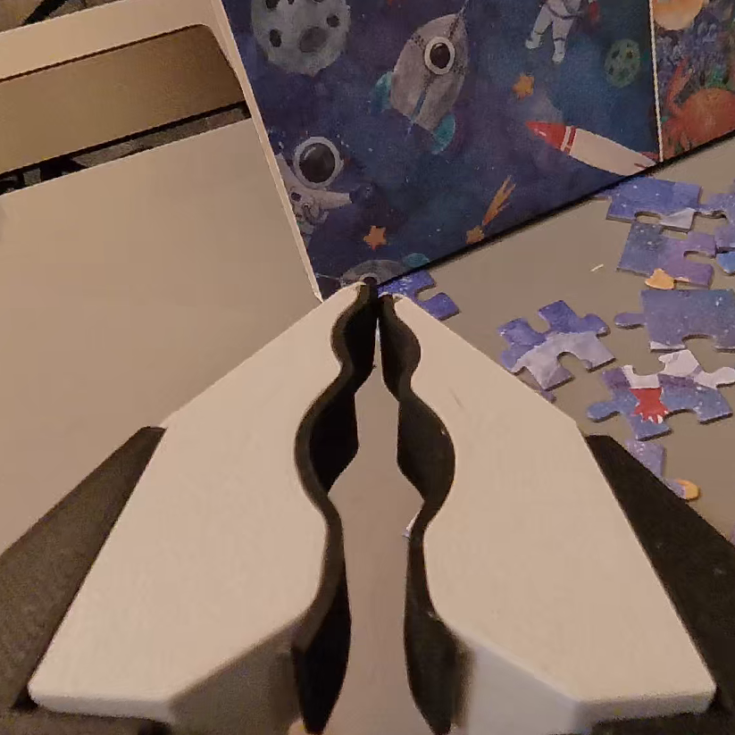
i need the depth for the surface at 37,677
Options: 2.6 in | 3.7 in
2.6 in
Depth reading at the surface at 552,447?
Options: 3.7 in | 1.9 in | 1.0 in
3.7 in
Please tell me whether the surface at 586,146 or the surface at 116,513 is farther from the camera.
Options: the surface at 116,513 | the surface at 586,146
the surface at 586,146
Depth check: which is nearer the camera, the surface at 254,322 or the surface at 204,435?
Options: the surface at 254,322 | the surface at 204,435
the surface at 204,435
the depth at the surface at 275,478?
Options: 3.5 in | 0.7 in | 1.2 in | 2.0 in
3.5 in
